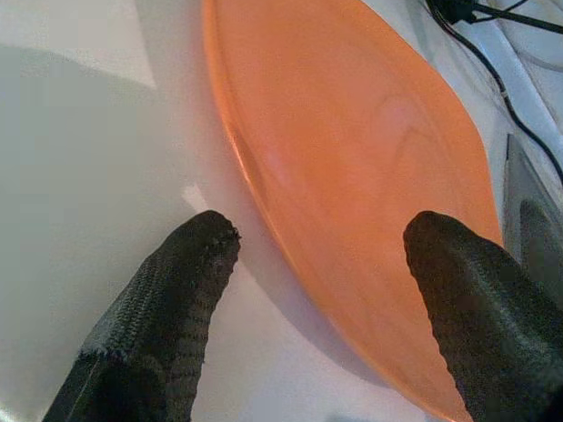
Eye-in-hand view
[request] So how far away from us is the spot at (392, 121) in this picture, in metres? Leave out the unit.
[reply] 0.212
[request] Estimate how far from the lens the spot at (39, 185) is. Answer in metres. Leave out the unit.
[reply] 0.088
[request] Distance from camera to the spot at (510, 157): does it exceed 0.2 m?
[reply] Yes
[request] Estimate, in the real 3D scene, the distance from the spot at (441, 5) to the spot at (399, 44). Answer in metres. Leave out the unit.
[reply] 0.201
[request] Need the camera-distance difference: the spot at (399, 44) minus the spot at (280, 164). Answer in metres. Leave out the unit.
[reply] 0.119
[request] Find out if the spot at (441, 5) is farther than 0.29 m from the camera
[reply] Yes
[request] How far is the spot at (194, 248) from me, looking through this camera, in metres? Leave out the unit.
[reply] 0.079
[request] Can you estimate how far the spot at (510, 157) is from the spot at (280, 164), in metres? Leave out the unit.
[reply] 0.369
